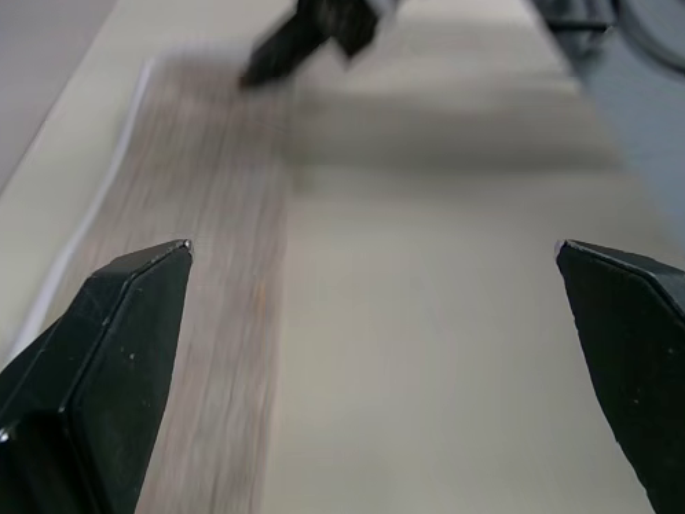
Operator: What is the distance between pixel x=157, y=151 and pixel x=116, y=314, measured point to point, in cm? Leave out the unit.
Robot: 31.4
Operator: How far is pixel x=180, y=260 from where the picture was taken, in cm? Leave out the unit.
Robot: 9.7
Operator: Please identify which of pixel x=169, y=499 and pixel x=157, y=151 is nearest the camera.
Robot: pixel x=169, y=499
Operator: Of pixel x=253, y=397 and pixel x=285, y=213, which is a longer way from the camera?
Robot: pixel x=285, y=213
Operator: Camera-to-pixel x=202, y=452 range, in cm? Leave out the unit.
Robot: 22.3
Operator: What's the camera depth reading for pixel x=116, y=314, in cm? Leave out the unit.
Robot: 6.9
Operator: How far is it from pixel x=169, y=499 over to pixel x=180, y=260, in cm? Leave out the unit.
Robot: 15.3
